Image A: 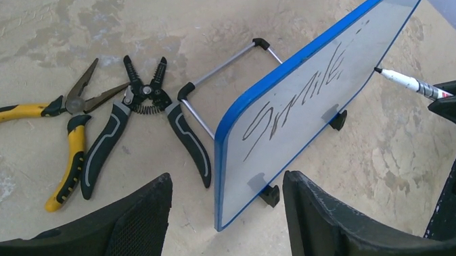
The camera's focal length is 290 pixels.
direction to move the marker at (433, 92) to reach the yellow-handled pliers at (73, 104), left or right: left
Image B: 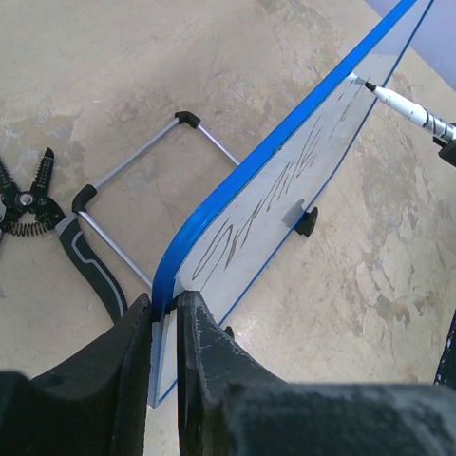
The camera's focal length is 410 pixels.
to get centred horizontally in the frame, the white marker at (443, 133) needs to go left.
